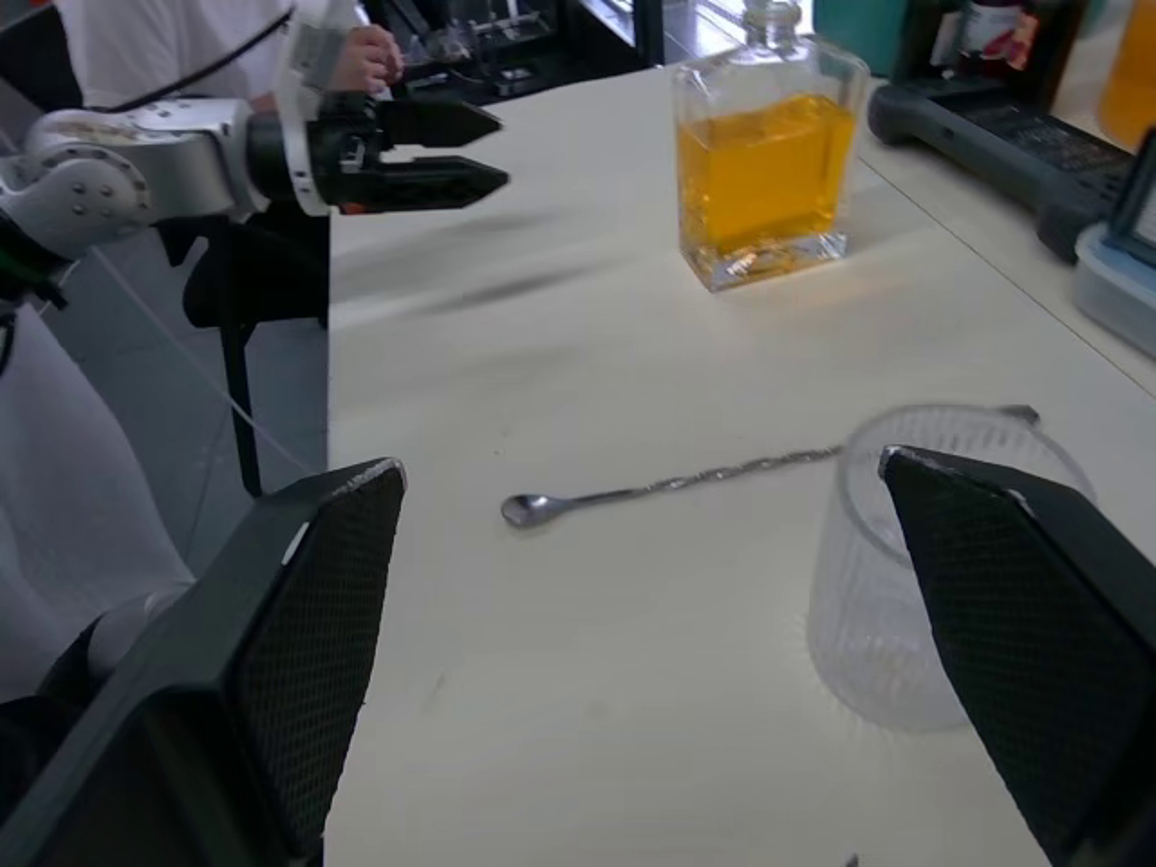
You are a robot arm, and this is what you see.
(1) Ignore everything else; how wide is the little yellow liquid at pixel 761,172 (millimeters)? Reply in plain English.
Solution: Best guess: 91 millimeters.
